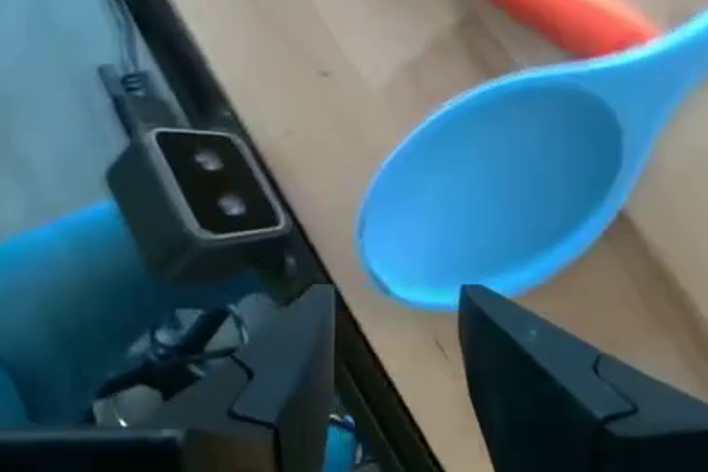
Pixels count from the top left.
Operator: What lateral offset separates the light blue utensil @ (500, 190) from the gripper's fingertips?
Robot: 3.4 cm right
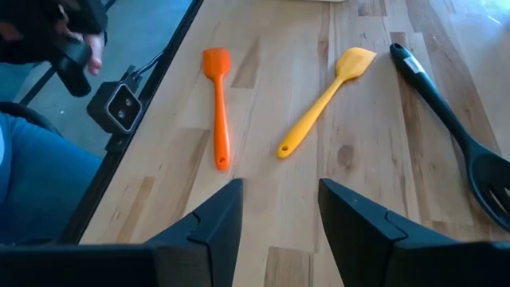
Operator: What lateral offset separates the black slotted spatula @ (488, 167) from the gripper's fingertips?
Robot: 20.3 cm right
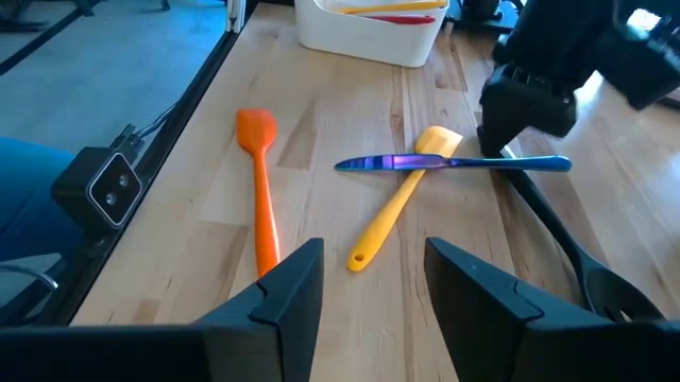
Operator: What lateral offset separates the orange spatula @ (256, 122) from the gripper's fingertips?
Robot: 10.3 cm left
